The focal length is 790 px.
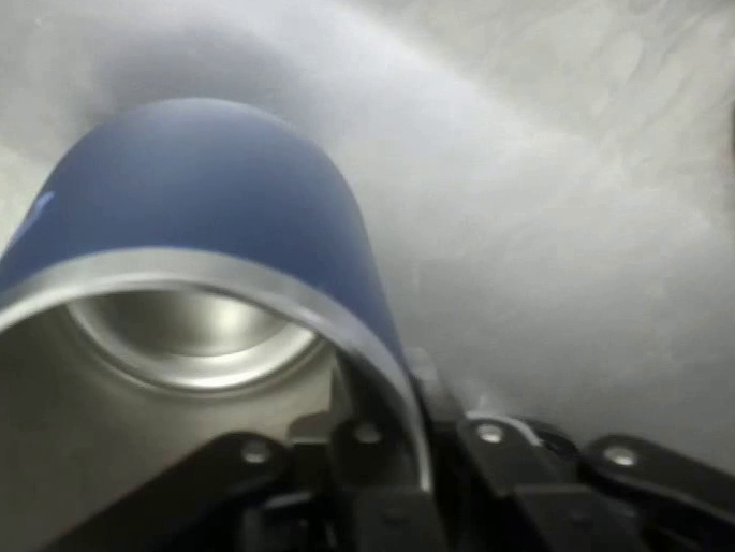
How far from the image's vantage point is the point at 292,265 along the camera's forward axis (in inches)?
5.10

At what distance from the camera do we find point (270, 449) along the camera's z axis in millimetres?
119

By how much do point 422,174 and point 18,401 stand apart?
140 mm

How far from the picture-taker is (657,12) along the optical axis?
0.24 m

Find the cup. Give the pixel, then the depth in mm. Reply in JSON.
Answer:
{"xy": [193, 185], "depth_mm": 142}

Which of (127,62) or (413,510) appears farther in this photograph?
(127,62)

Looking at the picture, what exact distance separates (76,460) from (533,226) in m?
0.16

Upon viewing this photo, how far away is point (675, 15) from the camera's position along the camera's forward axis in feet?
0.80

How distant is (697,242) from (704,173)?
24mm

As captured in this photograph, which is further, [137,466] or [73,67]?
[73,67]

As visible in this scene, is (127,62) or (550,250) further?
(550,250)

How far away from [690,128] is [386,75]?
96 mm

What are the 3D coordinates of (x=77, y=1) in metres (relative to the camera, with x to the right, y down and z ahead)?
(-0.080, -0.076, 0.212)

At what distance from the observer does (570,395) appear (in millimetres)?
305

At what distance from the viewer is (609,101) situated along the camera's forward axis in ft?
0.83

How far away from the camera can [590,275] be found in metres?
0.28

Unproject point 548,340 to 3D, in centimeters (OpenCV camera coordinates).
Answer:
(6.3, 2.3, 29.2)

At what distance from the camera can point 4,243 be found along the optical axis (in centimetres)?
24.0
